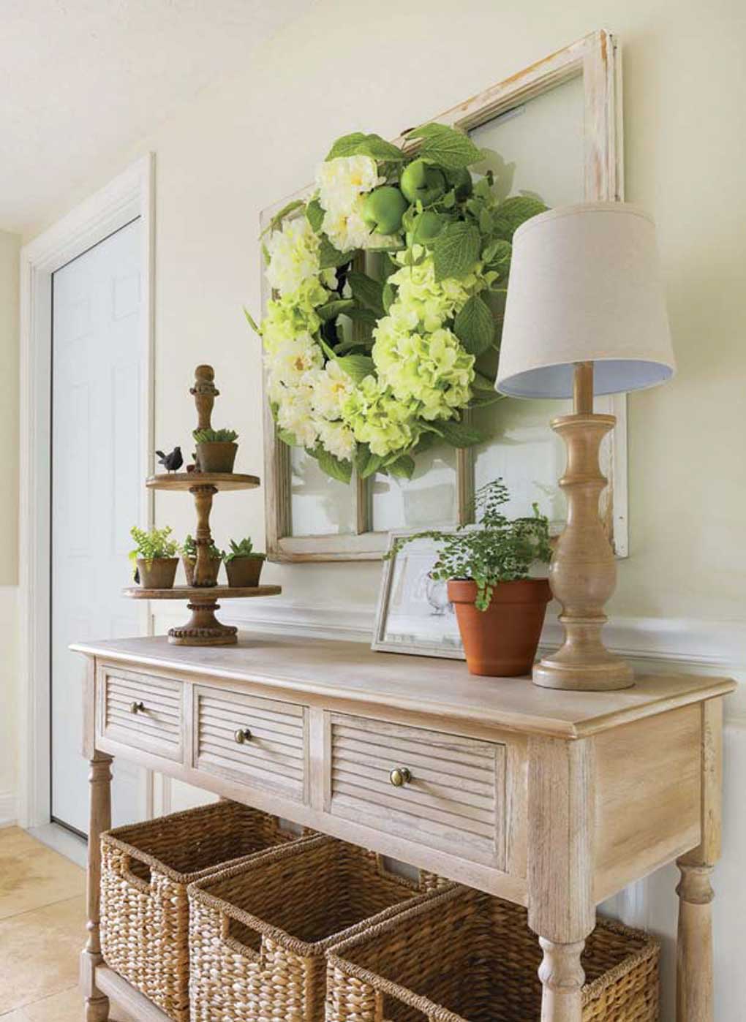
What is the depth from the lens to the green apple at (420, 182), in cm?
162.0
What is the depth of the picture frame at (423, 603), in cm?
161.0
